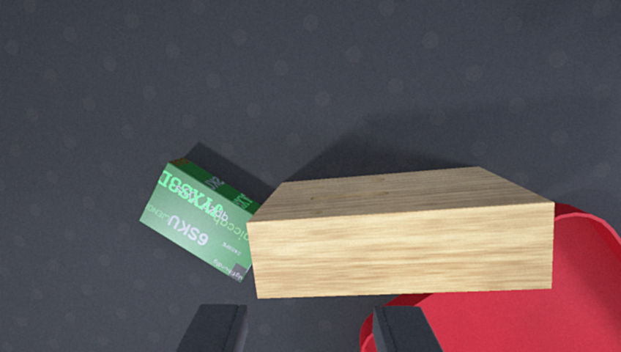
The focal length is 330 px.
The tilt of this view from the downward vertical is 14 degrees.
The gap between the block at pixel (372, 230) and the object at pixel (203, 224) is 0.5 centimeters.
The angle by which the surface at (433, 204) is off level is 90 degrees.
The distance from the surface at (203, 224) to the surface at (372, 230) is 17.2 centimeters.
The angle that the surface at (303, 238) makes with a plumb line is 90 degrees.
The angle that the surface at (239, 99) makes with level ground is 0 degrees.
